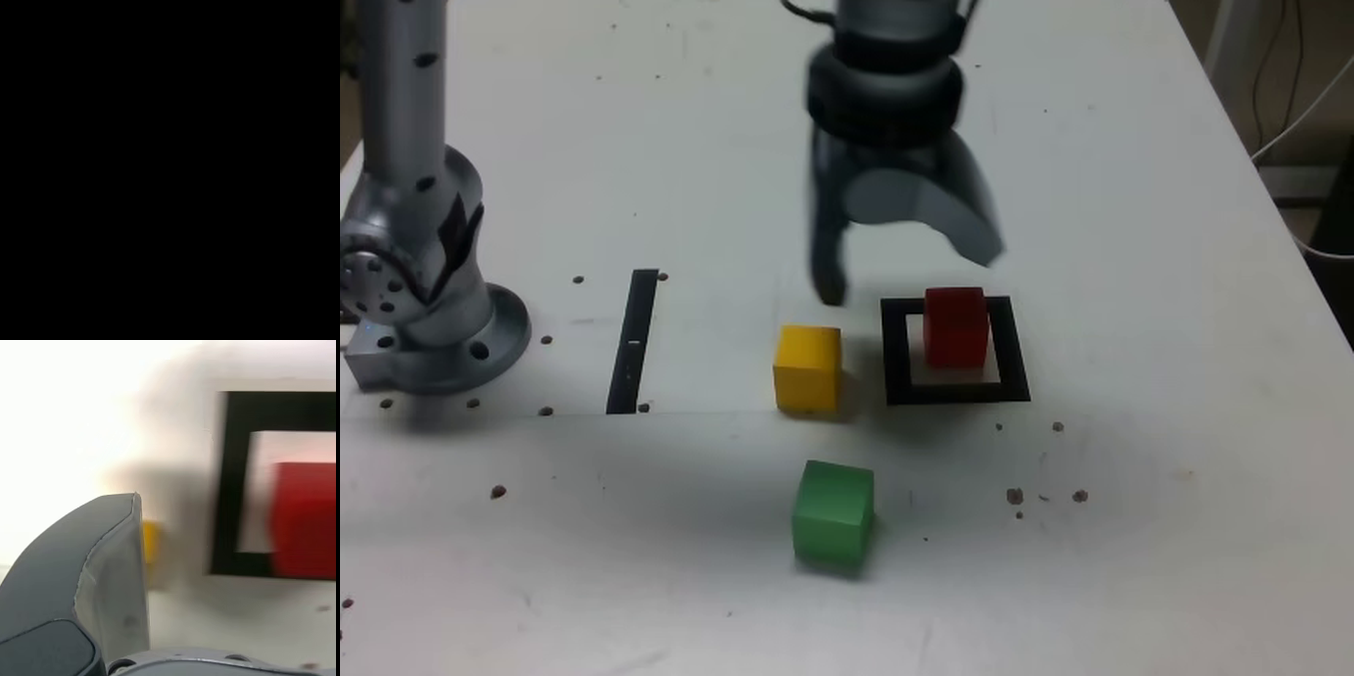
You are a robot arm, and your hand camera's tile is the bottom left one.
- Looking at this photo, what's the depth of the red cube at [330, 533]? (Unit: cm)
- Its depth is about 16.2 cm.
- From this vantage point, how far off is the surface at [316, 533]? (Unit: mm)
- I'd say 163 mm.
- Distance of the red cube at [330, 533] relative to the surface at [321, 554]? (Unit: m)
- The distance is about 0.010 m.
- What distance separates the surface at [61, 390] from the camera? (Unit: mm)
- That's 182 mm.
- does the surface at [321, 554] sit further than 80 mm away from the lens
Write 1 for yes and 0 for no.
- 1
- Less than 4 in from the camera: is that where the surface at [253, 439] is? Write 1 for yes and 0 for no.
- 0
